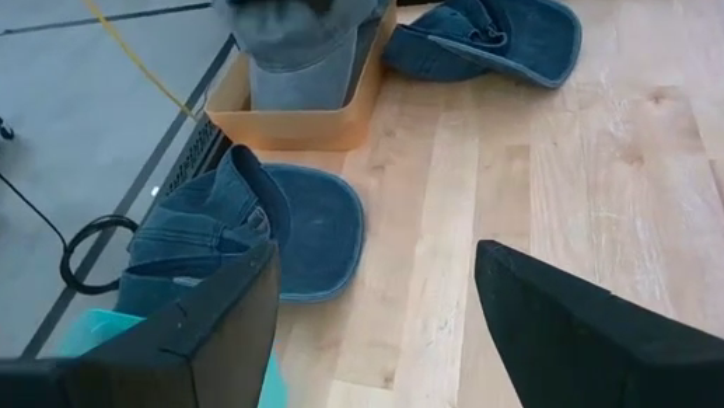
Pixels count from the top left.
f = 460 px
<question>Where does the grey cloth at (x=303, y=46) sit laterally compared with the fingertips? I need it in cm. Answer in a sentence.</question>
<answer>The TCP must translate sideways to align with the grey cloth at (x=303, y=46), by 4.1cm left.</answer>
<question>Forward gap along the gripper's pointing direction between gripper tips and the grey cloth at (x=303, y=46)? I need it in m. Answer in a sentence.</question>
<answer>In the pointing direction, the distance still to close between the jaws and the grey cloth at (x=303, y=46) is 0.414m.</answer>
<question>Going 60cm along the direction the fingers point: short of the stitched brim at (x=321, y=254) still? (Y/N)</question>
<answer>N</answer>
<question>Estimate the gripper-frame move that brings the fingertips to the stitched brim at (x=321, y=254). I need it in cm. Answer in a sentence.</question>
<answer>Using the gripper's own axes, the move from the fingertips to the stitched brim at (x=321, y=254) is 1.9cm left, 15.5cm down and 27.2cm forward.</answer>
